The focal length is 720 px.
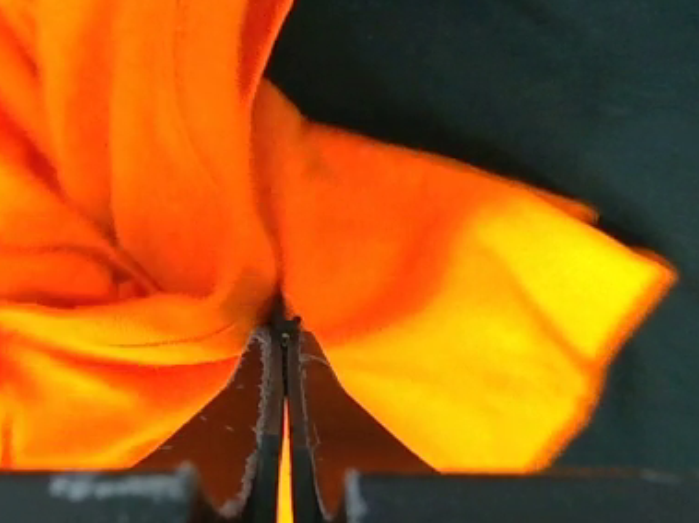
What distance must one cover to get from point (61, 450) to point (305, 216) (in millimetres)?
82

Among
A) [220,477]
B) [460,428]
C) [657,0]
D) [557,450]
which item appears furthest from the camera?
[557,450]

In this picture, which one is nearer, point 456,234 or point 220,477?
point 220,477

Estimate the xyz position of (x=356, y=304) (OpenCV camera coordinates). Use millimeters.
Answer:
(1, 10, 164)

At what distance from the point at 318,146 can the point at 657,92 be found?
7.4 cm

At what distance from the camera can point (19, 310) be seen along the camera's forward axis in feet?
0.513

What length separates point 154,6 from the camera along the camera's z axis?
0.151m

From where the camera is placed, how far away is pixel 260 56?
149 millimetres

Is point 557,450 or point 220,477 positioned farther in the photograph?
point 557,450

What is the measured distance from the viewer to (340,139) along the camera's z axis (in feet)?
0.554

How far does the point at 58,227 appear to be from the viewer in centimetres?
16.4

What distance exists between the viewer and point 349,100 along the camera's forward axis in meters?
0.173

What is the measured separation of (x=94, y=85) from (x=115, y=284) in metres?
0.046

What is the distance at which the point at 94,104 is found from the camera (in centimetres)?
15.8

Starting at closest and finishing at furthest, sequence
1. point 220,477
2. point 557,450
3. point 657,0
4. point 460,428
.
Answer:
point 220,477 < point 657,0 < point 460,428 < point 557,450

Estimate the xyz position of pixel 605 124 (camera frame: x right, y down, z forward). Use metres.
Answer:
(0.056, -0.030, 0.161)

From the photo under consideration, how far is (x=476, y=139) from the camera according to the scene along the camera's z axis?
168mm

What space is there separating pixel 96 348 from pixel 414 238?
75 mm

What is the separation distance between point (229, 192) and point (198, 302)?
0.025 metres

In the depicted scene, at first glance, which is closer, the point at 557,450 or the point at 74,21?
the point at 74,21

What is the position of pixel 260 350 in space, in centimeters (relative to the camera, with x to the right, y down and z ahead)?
(-1.6, 1.6, 13.1)

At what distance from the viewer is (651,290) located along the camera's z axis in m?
0.172

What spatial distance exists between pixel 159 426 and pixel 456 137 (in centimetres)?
9.6
